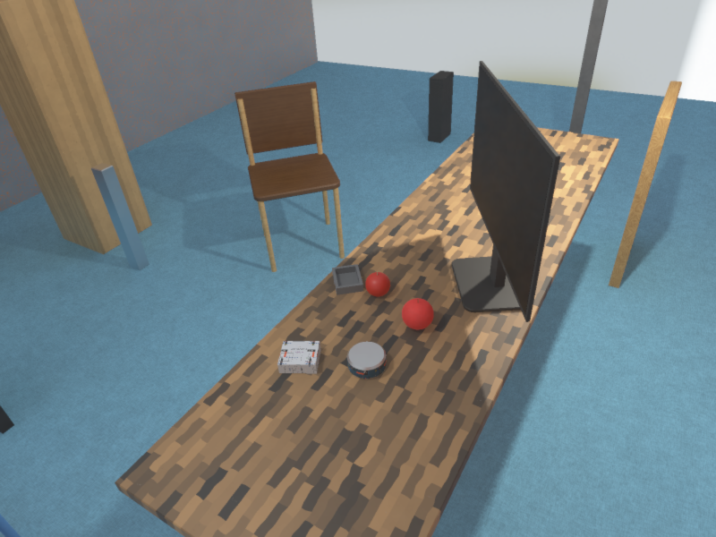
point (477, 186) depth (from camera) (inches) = 54.8
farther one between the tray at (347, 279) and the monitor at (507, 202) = tray
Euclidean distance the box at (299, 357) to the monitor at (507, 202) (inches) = 22.2
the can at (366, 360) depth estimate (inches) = 43.3
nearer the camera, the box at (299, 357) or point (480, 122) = box at (299, 357)
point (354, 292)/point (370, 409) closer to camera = point (370, 409)
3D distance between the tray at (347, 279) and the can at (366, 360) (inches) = 13.1
